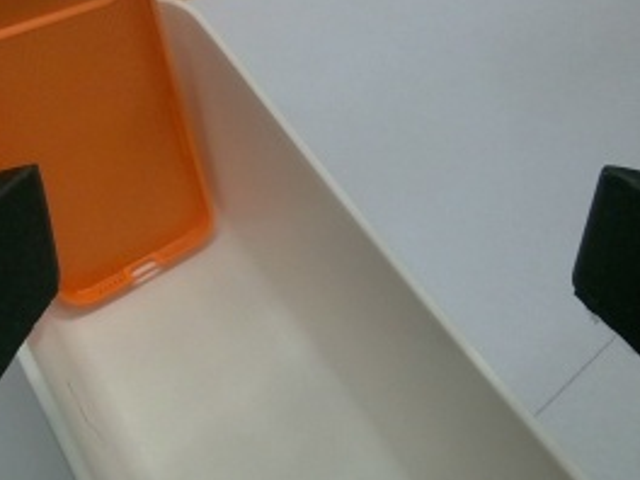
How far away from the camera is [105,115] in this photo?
0.184m

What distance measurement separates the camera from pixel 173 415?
20.2cm

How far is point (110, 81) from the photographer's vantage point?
17.9cm

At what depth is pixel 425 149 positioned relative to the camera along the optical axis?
294 mm

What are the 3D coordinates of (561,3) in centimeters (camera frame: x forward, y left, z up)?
(38.3, -17.1, 16.9)

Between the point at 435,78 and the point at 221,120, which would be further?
the point at 435,78

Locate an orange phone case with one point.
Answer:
[52, 120]

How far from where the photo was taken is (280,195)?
18.5 centimetres

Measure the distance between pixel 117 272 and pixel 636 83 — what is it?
1.118 feet

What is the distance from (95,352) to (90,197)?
0.206 ft

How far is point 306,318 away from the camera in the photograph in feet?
0.730

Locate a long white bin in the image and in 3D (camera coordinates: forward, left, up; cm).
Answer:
[350, 338], at (19.7, -1.1, -3.6)

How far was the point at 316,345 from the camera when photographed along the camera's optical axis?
22.3 centimetres

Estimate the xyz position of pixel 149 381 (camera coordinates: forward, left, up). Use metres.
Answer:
(0.206, 0.068, -0.056)

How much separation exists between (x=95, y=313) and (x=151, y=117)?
0.279 ft

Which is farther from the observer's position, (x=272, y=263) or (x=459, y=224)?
(x=459, y=224)

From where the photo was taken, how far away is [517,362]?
242 millimetres

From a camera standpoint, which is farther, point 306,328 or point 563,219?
point 563,219

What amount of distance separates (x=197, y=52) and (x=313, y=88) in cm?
12.0
